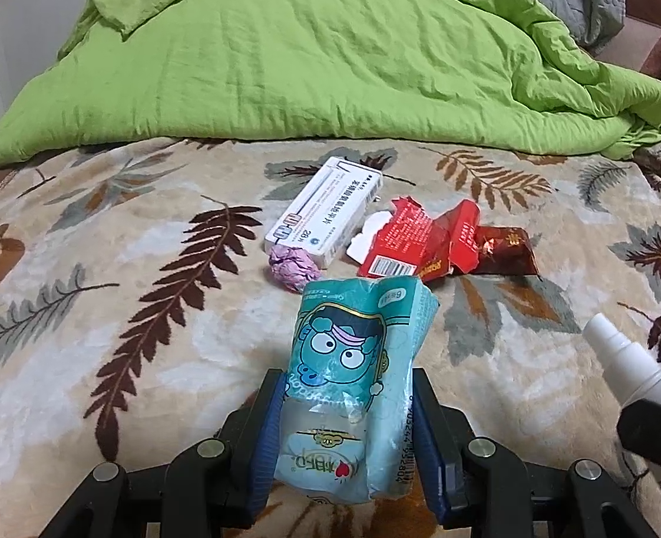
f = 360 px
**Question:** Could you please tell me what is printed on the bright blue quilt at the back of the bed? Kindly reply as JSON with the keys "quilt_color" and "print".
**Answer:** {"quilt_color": "green, not blue", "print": "none visible; it looks plain"}

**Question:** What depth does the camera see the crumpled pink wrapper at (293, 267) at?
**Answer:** 23.2 centimetres

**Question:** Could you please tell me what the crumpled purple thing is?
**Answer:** It appears to be a small scrunched-up ball of purple paper or wrapper.

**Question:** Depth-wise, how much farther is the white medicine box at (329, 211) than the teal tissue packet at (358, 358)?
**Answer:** 16.4 centimetres

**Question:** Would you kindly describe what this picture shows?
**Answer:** A black two-fingered gripper is around a teal packet with a cartoon face, above a leaf-patterned bedspread with a white box, red packaging and a crumpled purple ball on it, and a green quilt lies behind.

